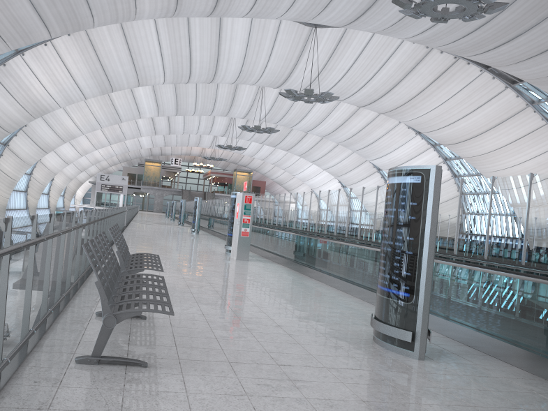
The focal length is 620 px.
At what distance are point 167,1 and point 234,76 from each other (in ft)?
62.2

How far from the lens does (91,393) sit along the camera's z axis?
3.91m

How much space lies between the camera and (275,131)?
58148mm

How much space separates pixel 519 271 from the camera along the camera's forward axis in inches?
336

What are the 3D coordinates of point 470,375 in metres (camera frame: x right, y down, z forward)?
(1.75, 1.51, 5.60)

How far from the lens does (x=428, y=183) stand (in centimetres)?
608

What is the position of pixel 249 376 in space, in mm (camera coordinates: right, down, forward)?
(-188, 1308, 4737)

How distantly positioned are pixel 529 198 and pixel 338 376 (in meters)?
5.17

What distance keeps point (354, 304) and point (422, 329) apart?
12.2 ft

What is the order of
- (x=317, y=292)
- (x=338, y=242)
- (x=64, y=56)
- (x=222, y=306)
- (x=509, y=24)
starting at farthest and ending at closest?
(x=64, y=56)
(x=509, y=24)
(x=338, y=242)
(x=317, y=292)
(x=222, y=306)

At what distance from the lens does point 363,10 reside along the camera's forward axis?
31116 mm

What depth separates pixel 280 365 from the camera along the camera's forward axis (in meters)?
5.22

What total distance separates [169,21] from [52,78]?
9146 mm

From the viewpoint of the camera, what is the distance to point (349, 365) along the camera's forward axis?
5475 millimetres

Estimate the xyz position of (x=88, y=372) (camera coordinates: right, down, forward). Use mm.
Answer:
(-1321, 1192, 4358)

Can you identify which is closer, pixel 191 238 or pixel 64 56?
pixel 191 238

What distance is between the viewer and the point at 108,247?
6398 millimetres

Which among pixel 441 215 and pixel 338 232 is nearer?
pixel 441 215

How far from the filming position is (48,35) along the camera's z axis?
29607mm

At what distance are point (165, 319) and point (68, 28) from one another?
2614 centimetres

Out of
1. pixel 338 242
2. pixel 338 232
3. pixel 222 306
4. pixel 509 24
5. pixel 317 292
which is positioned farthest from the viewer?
pixel 509 24

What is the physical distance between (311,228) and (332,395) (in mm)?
15485

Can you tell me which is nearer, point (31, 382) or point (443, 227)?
point (31, 382)
